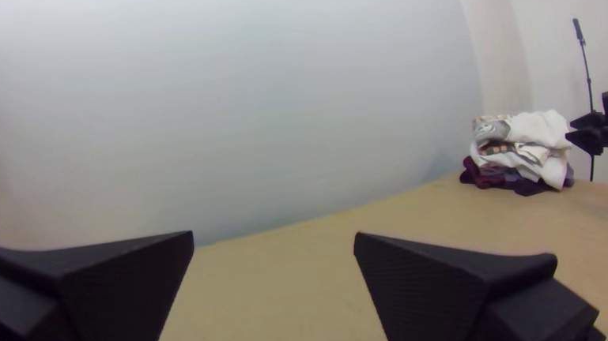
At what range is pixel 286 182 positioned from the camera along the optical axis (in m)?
0.65

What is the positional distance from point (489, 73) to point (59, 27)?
1.62 metres

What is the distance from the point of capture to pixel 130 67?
1.519ft

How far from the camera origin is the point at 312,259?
40.7cm

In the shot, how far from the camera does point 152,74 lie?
488 mm

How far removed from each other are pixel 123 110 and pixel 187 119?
0.14m

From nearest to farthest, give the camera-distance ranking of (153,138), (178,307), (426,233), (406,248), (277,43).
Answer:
(406,248) < (178,307) < (426,233) < (153,138) < (277,43)

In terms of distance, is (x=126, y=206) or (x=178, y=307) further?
(x=126, y=206)

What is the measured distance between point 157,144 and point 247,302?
15.04 inches

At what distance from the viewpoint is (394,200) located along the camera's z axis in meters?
0.63

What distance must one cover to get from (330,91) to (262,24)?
0.779 ft

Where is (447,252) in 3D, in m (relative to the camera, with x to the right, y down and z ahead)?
(0.041, 0.023, 0.068)

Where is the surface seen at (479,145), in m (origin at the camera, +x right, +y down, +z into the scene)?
(0.472, -0.065, 0.619)

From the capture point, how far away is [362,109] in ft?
2.36

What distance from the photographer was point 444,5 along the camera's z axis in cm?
86.2

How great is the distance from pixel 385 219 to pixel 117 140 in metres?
0.58

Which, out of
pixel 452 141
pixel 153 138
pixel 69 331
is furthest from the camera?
pixel 452 141

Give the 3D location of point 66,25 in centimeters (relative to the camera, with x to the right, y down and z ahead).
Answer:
(-52.6, -33.7, 37.2)

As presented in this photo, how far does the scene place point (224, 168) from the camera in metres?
0.58

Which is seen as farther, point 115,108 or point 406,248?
point 115,108

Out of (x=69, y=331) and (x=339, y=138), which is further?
(x=339, y=138)

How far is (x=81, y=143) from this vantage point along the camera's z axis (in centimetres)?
43.3

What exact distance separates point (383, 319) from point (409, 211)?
1.642 ft
